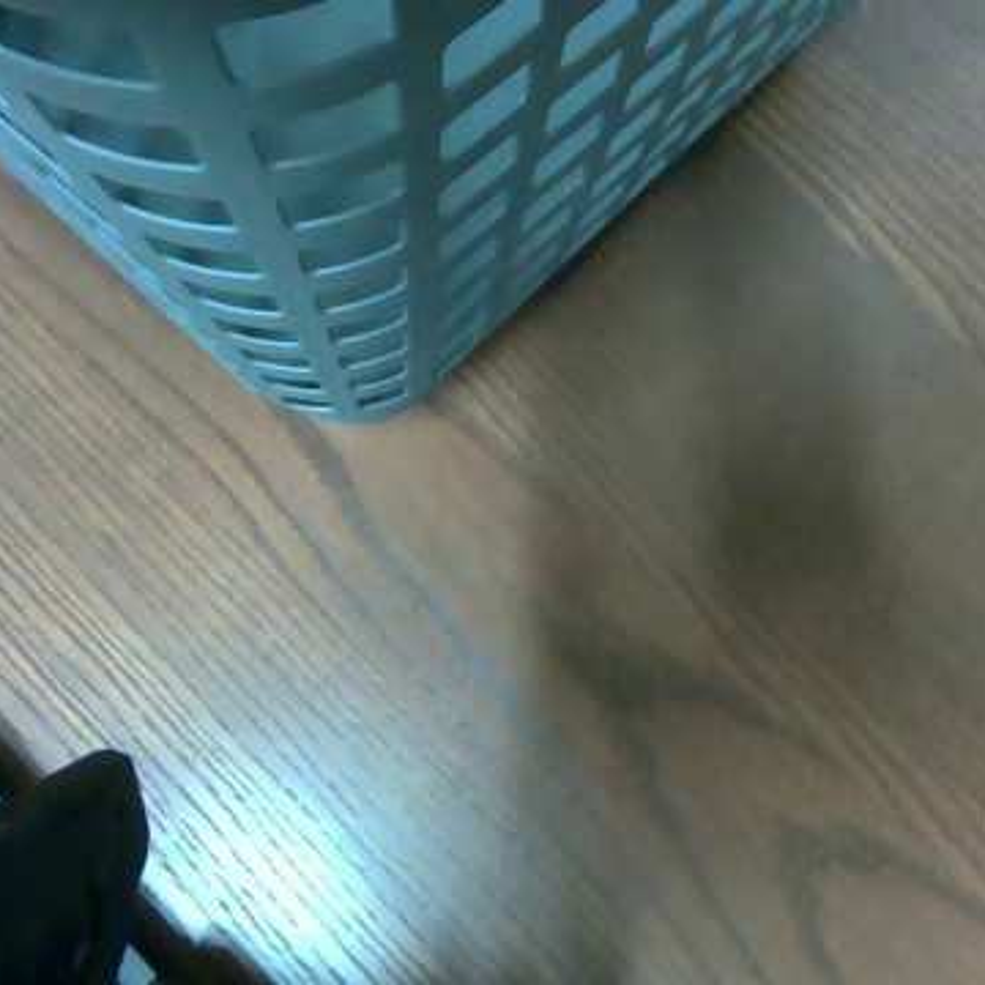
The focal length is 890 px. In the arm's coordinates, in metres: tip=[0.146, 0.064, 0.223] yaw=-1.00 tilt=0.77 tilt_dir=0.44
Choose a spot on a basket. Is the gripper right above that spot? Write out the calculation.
Basket: pixel (332, 165)
Spot straight below the gripper: (476, 784)
Gap right in the image ~ -0.037 m
Gap up in the image ~ 0.106 m
Image right, in the arm's axes = (cos(yaw), sin(yaw)) = (cos(-1.00), sin(-1.00)) = (0.540, -0.841)
Image up, in the arm's axes = (-sin(yaw), cos(yaw)) = (0.841, 0.540)
Move = gap right * image right + gap up * image up = -0.037 * (0.540, -0.841) + 0.106 * (0.841, 0.540) = (0.069, 0.088) m
New position = tip + move = (0.146, 0.064) + (0.069, 0.088) = (0.215, 0.152) m
Length of the move = sqrt(0.069**2 + 0.088**2) = 0.112 m
Lined up (within 0.02 m)? 0.112 >= 0.02, so no
